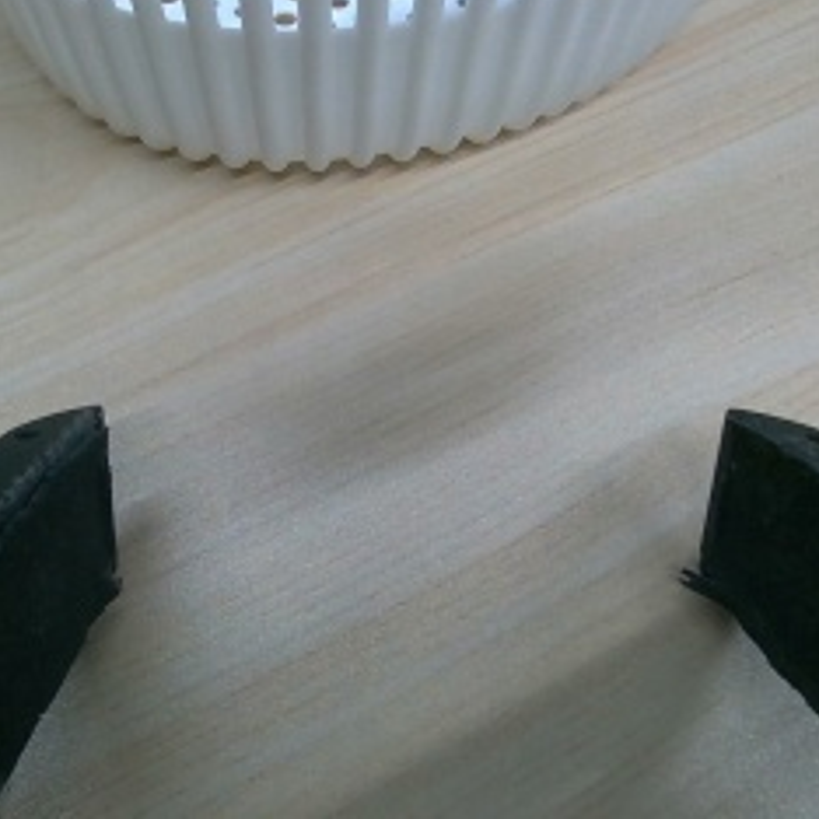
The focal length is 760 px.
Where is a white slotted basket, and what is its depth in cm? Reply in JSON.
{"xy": [278, 75], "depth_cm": 12.3}
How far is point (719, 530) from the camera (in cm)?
9.3
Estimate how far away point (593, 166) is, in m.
0.144
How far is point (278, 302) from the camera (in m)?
0.131
